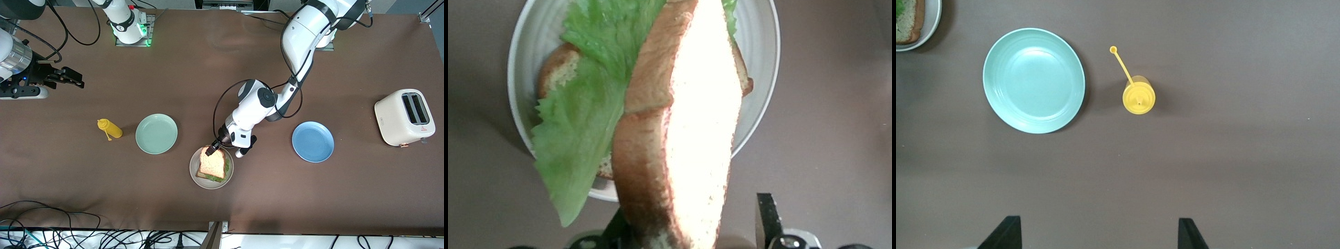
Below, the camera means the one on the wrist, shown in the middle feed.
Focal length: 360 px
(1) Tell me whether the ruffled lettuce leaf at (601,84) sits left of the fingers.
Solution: Yes.
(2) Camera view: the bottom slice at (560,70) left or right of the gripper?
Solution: To center on the bottom slice at (560,70), the arm must translate left.
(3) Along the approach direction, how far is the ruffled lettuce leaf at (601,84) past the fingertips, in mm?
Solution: The remaining forward travel before the fingers are even with the ruffled lettuce leaf at (601,84) is 37 mm.
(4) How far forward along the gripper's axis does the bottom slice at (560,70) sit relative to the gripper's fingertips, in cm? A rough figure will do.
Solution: The forward distance from the fingertips along the gripper's pointing direction to the bottom slice at (560,70) is 4 cm.
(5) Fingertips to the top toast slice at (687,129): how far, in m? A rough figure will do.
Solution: Measured from the fingertips, the top toast slice at (687,129) is 0.06 m away.
